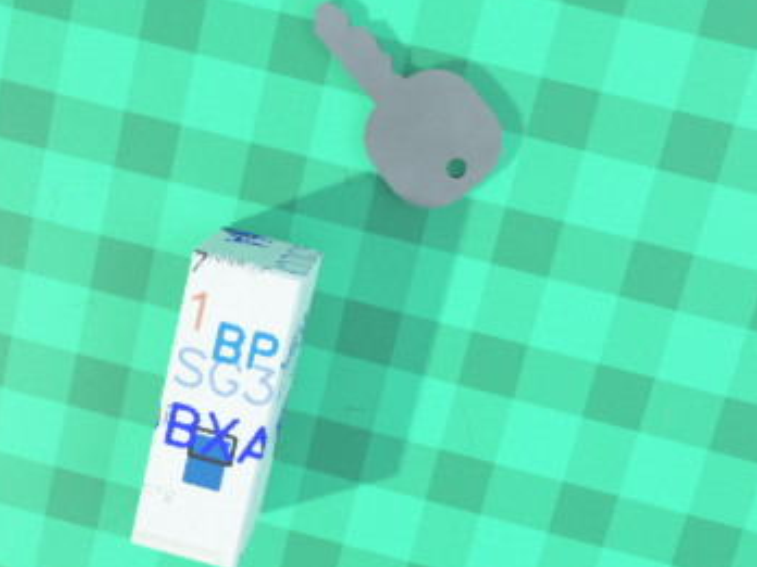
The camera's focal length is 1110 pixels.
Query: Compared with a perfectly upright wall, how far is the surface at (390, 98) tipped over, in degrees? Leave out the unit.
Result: 84
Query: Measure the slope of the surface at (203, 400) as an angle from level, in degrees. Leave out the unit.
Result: 0
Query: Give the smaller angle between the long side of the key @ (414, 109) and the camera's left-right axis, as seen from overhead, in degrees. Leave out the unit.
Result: 50
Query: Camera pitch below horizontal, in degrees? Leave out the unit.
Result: 77
